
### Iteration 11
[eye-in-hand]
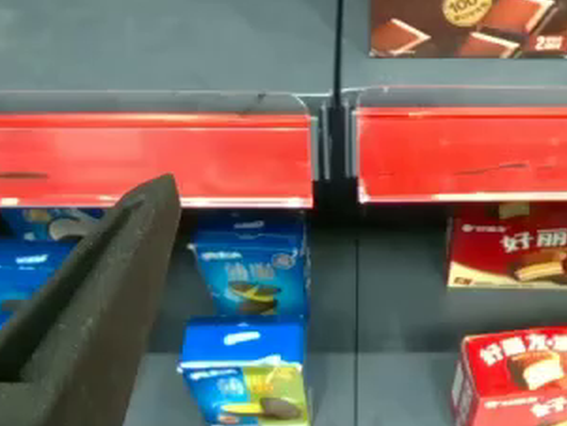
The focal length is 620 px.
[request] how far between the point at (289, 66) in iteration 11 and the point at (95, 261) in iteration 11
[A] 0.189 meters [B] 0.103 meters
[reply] A
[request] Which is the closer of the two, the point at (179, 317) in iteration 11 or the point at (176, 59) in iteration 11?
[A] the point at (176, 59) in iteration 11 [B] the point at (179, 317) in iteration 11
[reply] A

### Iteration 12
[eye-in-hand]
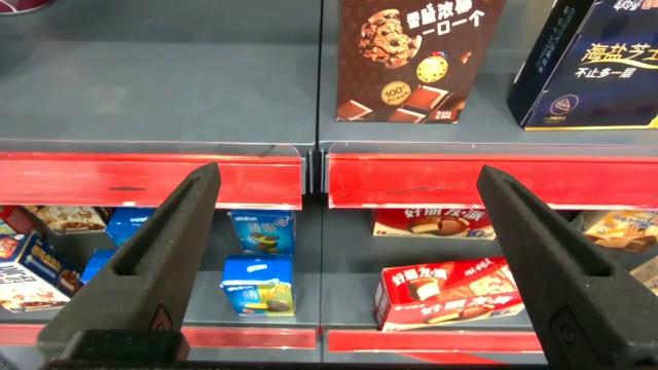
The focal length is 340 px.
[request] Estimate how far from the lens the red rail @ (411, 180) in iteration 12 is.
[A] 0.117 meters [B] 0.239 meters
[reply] B
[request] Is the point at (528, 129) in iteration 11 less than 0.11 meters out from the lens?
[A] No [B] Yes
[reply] A
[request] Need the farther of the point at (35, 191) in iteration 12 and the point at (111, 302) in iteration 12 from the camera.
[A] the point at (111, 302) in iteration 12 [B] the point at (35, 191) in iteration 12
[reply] B
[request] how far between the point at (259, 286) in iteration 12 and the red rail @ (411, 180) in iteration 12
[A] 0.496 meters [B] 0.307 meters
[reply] B
